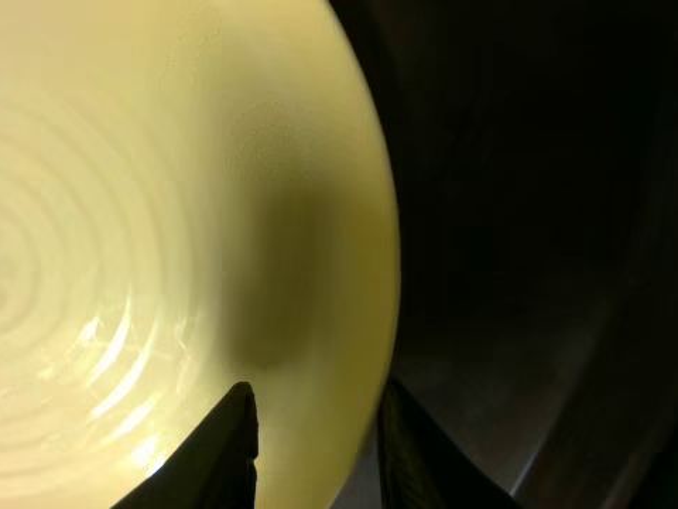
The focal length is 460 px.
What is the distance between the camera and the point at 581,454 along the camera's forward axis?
0.119 metres

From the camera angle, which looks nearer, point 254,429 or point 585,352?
point 254,429

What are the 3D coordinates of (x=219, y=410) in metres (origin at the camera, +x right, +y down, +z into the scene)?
(-0.021, 0.027, 0.079)

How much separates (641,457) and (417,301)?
0.069 meters

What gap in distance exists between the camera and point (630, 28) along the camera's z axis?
4.12 inches

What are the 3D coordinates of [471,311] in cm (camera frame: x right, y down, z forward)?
(3.1, 1.3, 11.1)

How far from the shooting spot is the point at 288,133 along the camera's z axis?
0.096 metres

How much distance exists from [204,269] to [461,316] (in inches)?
2.39

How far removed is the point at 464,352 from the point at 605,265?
0.039 metres

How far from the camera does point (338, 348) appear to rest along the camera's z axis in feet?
0.331

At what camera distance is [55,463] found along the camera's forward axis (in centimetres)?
10.5

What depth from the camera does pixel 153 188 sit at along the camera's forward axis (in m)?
0.098

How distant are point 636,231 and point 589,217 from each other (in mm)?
12

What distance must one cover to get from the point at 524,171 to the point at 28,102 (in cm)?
11.0

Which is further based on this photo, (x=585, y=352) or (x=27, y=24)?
(x=585, y=352)

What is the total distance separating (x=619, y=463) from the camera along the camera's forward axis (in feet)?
0.390

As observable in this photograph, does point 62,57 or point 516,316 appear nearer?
point 62,57

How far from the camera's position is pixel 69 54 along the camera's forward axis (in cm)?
9.2

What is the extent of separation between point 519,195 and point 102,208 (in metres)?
0.094

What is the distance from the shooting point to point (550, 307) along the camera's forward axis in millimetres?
112

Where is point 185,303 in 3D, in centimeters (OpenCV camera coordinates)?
(-3.5, 1.1, 10.2)
